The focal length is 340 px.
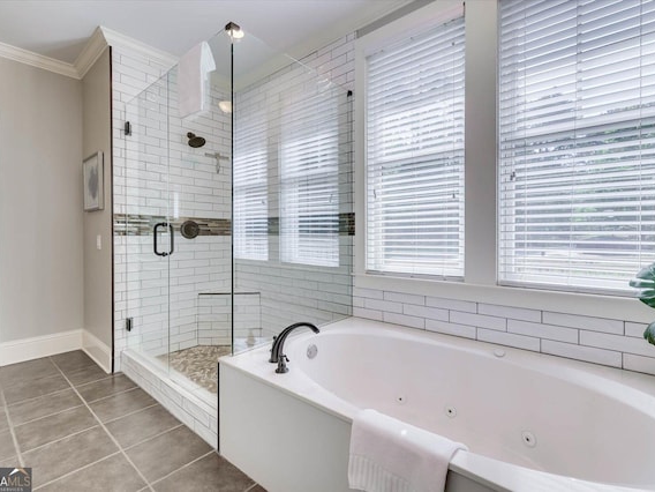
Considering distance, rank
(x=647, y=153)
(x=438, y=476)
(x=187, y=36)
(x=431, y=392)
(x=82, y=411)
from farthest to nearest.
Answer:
(x=187, y=36)
(x=82, y=411)
(x=431, y=392)
(x=647, y=153)
(x=438, y=476)

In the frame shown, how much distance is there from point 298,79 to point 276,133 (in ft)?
1.40

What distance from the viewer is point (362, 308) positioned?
7.98 ft

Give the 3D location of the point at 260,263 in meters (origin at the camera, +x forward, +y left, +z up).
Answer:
(2.35, 0.46, -0.12)

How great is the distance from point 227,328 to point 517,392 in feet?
5.72

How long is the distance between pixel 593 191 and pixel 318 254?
160 centimetres

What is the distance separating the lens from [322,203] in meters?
2.49

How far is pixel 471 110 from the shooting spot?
1.86 metres

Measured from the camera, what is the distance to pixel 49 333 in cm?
315

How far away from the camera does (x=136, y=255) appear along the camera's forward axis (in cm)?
292

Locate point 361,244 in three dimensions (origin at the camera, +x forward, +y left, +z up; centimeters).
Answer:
(241, -24, 1)

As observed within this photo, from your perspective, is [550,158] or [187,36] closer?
[550,158]

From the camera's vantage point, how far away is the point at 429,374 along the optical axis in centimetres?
185

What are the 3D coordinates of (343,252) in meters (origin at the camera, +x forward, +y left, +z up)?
(2.49, -0.11, -0.05)

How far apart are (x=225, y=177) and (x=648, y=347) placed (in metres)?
2.38

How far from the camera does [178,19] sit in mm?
2543

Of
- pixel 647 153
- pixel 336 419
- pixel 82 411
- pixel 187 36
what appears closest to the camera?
pixel 336 419

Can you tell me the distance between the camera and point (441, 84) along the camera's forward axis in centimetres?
202

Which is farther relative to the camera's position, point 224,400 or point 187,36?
point 187,36

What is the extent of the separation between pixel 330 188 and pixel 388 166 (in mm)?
453

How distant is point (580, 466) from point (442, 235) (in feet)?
3.92

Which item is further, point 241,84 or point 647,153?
point 241,84

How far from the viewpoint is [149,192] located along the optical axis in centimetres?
288
